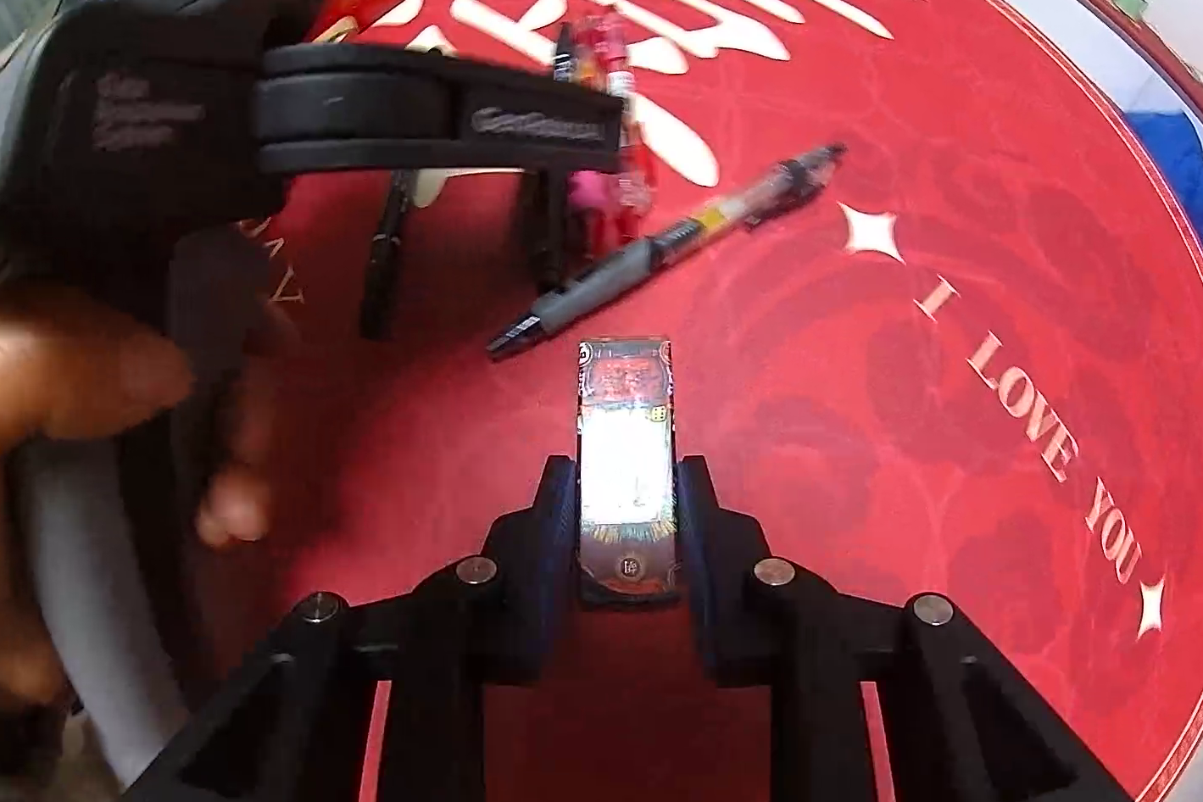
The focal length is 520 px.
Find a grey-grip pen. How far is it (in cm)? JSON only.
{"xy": [665, 247], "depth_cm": 15.0}
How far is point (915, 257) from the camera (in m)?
0.161
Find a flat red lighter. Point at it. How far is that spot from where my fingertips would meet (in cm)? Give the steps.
Where the fingertips would meet: pixel (631, 481), depth ≈ 12.9 cm
Flat red lighter: pixel (626, 437), depth ≈ 12.0 cm
Forward = object depth - fingertip depth = 12.0 - 12.9 = -0.9 cm
Right of the fingertips ≈ -0.1 cm
Down from the fingertips ≈ -1.3 cm
Total distance = √(forward² + right² + down²) = √((-0.9)² + (-0.1)² + (-1.3)²) = 1.6 cm
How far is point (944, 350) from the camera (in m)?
0.146
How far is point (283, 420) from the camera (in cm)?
13.5
